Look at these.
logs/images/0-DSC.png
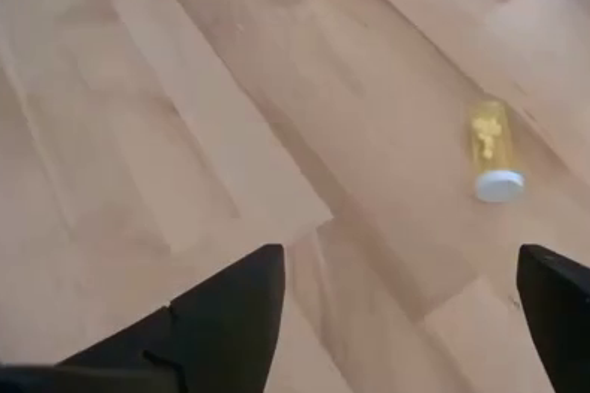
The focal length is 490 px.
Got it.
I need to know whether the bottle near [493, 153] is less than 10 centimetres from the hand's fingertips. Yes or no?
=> No
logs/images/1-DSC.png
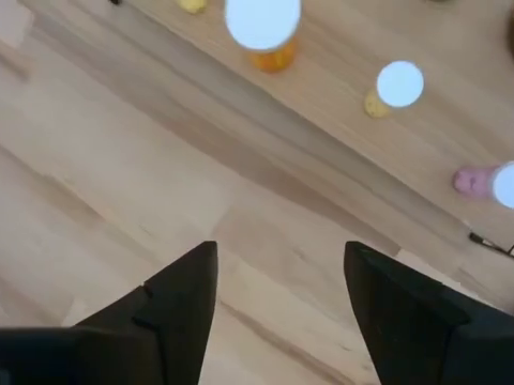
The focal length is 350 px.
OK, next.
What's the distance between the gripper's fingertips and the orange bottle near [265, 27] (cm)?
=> 15.4 centimetres
